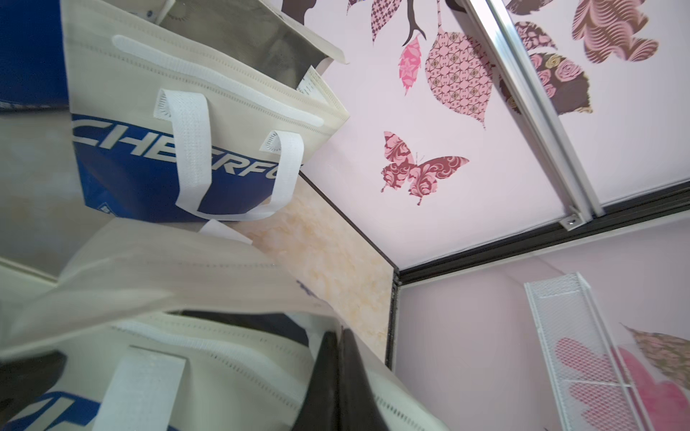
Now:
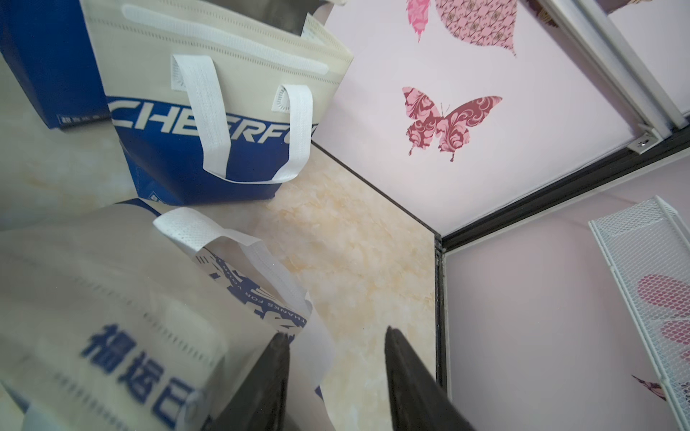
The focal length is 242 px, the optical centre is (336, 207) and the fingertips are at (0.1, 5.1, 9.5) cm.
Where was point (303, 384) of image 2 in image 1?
out of view
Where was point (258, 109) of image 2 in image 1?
[245, 146]
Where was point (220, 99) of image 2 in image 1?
[208, 139]
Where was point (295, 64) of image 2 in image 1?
[291, 114]
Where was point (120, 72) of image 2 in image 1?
[95, 93]
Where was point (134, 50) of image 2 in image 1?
[118, 77]
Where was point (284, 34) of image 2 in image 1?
[287, 88]
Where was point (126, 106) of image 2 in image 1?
[94, 125]
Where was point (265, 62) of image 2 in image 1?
[262, 108]
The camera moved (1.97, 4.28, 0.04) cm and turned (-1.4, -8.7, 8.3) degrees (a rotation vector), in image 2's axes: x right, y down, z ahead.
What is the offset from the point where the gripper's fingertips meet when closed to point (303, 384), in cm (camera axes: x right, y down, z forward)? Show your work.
In image 1: out of view, so can't triangulate
Depth ≈ 11.5 cm
Right of the camera ≈ -1.6 cm
Down from the camera ≈ 7.8 cm
From the fingertips = (right, down, depth) − fingertips = (-1.6, 7.8, 11.5) − (0.1, 5.1, 9.5) = (-1.7, 2.7, 2.0) cm
Between the fingers? no
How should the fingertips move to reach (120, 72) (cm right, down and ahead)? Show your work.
In image 1: (95, 93)
Lens distortion: small
Without the rotation = (95, 93) rotated by (1.4, 8.7, -8.3) degrees = (145, 130)
Parallax in y = 130 − 72 = 58 px
Pixels from centre = 130 − 207 = -77 px
Depth = (focal length × move down − pixels from centre × move ahead) / parallax = (242 × 4.28 − (-77) × 0.04) / 58 = (1035.76 − (-3.08)) / 58 = 1038.84 / 58 = 17.9 cm
Right of the camera ≈ -16.0 cm
Down from the camera ≈ -9.3 cm
From the fingertips = (right, down, depth) − fingertips = (-16.0, -9.3, 17.9) − (0.1, 5.1, 9.5) = (-16.1, -14.4, 8.4) cm
Between the fingers? no
